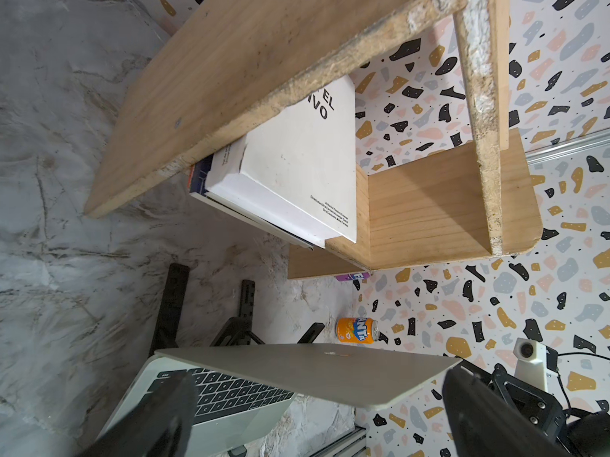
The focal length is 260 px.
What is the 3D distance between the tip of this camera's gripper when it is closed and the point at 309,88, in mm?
135

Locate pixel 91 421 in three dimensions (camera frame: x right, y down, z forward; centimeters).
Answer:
(-24.6, 20.9, 30.7)

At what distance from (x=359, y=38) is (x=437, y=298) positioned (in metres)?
0.804

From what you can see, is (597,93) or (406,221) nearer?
(406,221)

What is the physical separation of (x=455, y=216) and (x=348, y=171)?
0.236 meters

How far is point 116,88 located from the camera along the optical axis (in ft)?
1.298

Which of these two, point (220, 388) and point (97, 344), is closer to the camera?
point (220, 388)

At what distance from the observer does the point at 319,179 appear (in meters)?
0.249

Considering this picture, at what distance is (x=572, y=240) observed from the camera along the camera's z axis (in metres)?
0.618

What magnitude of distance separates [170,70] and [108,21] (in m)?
0.219

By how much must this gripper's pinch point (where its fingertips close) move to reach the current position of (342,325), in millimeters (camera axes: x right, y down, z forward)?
(104, 208, 625)

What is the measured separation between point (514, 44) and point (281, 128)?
0.530 meters

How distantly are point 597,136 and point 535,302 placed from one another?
0.427 metres

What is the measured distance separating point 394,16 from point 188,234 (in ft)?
1.361

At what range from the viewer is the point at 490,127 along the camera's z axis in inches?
6.14

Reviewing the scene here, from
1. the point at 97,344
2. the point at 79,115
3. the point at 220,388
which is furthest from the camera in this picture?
the point at 79,115

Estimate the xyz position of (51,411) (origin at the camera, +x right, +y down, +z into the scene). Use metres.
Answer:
(-0.269, 0.183, 0.286)

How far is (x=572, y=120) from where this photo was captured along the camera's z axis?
1.923 feet

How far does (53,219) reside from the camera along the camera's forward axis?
12.49 inches

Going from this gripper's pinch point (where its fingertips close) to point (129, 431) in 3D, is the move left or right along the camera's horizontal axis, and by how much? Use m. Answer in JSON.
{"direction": "left", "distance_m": 0.050}

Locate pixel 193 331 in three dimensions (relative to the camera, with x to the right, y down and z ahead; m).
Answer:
(-0.176, 0.154, 0.416)

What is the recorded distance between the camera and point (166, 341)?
37.6 cm

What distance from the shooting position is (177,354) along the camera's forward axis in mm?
226

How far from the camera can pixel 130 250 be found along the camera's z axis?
372mm

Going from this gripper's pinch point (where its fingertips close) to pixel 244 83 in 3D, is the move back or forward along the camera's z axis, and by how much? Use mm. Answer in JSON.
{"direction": "forward", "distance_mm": 79}

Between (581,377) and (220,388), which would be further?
(581,377)

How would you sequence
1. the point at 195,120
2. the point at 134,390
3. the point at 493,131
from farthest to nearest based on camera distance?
the point at 134,390
the point at 195,120
the point at 493,131
